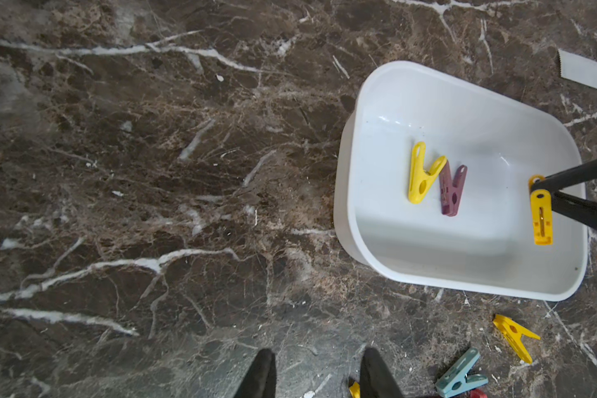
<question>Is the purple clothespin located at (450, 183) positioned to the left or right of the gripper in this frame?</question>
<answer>right</answer>
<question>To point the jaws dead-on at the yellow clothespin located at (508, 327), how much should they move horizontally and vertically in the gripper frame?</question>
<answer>right 7.8 inches and down 5.6 inches</answer>
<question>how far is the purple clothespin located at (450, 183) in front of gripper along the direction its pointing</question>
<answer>7.9 inches</answer>
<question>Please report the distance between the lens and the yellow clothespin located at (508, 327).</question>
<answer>11.2 inches</answer>
